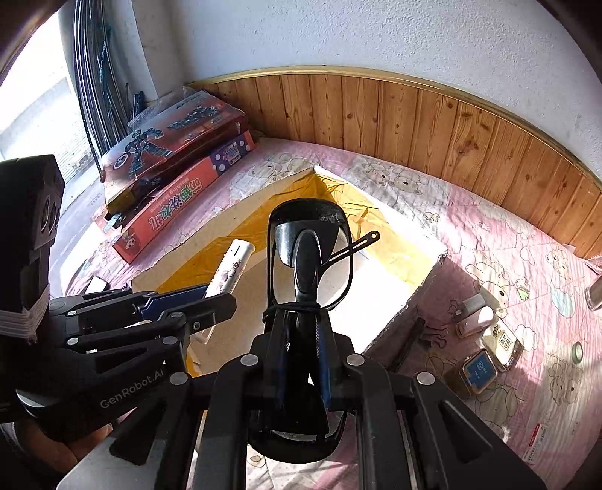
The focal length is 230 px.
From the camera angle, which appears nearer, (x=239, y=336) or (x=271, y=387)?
(x=271, y=387)

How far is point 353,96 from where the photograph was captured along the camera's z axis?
0.436 meters

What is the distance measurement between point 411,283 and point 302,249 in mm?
231

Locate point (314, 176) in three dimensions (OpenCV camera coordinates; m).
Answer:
(0.024, -0.125, 0.343)

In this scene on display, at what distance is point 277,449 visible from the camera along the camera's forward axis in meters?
0.080

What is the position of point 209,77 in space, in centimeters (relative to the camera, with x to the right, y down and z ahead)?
(-33.1, -66.2, 61.5)

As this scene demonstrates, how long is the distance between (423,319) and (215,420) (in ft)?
1.009

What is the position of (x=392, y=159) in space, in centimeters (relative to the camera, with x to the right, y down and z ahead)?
(23.4, -24.3, 50.7)

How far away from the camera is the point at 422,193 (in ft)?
1.479

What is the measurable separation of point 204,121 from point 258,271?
0.530 metres

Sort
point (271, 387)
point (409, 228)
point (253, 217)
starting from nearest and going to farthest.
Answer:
1. point (271, 387)
2. point (409, 228)
3. point (253, 217)

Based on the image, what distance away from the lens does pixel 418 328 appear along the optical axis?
0.274 meters

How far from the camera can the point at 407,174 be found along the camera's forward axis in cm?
49.8

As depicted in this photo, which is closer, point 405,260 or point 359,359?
point 359,359

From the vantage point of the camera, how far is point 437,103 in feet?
1.128

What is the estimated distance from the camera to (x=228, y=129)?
0.566 m

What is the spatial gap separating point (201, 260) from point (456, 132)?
1.850 feet

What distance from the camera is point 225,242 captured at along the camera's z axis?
0.319 m

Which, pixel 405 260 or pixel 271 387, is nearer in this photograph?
pixel 271 387

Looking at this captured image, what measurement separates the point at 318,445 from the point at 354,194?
286 mm

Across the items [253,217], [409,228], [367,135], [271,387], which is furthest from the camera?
[367,135]

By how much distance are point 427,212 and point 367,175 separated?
170 millimetres

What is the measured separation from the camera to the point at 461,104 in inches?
12.26
